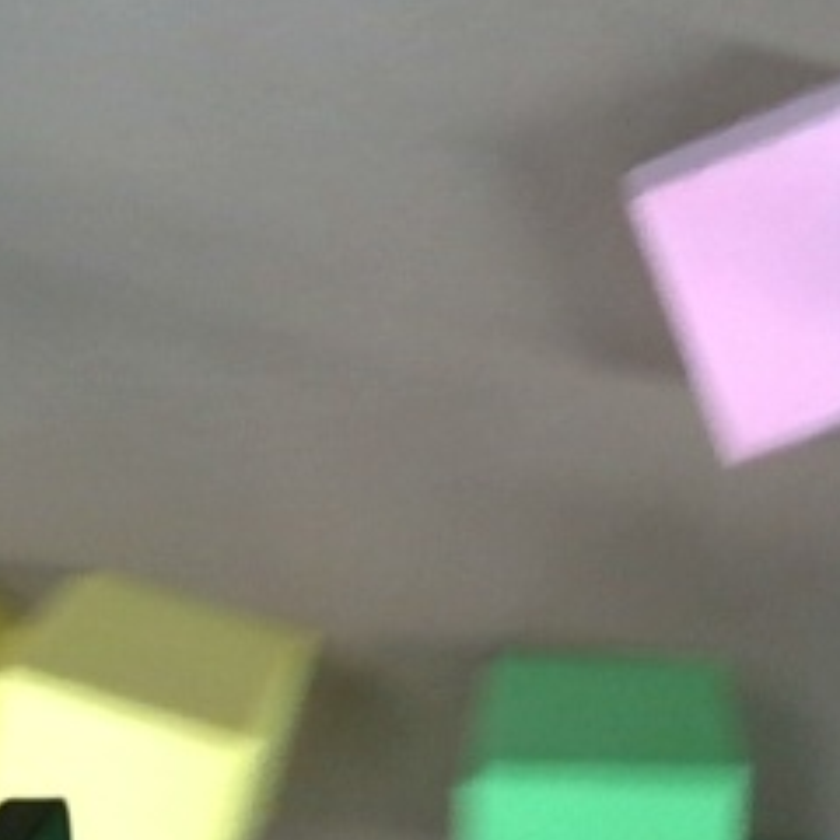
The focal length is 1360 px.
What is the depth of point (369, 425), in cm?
35.2
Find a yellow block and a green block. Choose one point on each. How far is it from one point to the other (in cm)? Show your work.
Yellow block: pixel (145, 705), depth ≈ 31.6 cm
Green block: pixel (603, 792), depth ≈ 30.6 cm
Offset in the image plane ≈ 10.8 cm
Depth offset = 31.6 - 30.6 = 1.0 cm
Total distance = sqrt(offset in the image plane^2 + depth offset^2) = sqrt(10.8^2 + 1.0^2) = 10.8 cm
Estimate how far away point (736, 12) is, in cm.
32.2
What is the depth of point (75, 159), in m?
0.34
